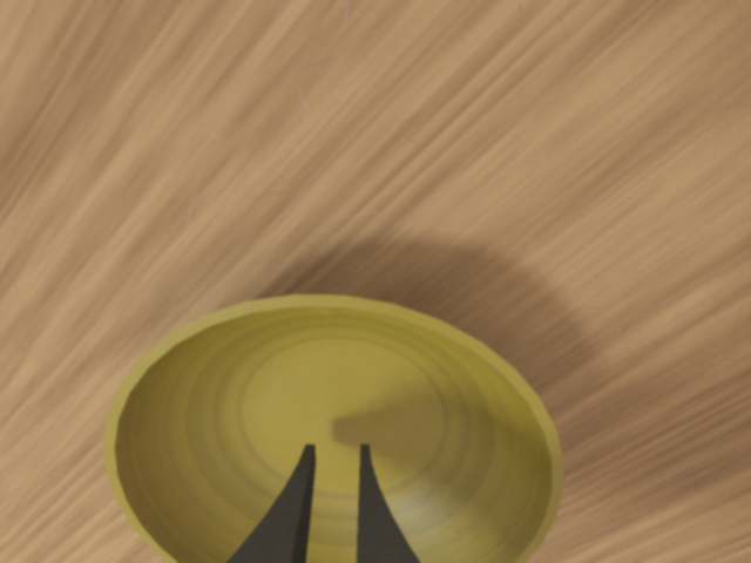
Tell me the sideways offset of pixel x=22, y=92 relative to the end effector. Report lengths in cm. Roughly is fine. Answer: 8 left
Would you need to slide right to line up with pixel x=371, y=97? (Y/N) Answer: Y
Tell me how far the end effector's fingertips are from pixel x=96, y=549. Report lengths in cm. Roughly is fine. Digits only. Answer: 14
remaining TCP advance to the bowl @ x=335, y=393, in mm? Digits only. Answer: 10
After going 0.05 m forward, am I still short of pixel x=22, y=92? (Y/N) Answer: N
